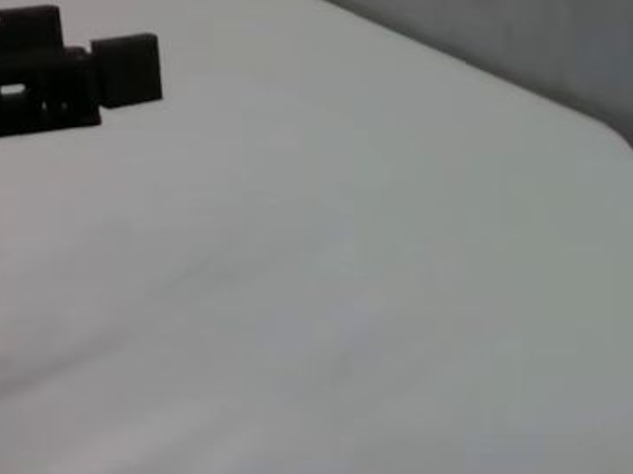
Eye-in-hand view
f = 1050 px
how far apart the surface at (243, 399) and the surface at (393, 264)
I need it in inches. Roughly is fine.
4in.
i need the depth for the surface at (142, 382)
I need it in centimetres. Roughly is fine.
43cm.
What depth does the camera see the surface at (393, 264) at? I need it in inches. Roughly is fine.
19in.
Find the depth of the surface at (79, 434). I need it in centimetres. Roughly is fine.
41cm.
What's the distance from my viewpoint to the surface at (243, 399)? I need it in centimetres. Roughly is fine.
42cm.
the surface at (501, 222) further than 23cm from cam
Yes.
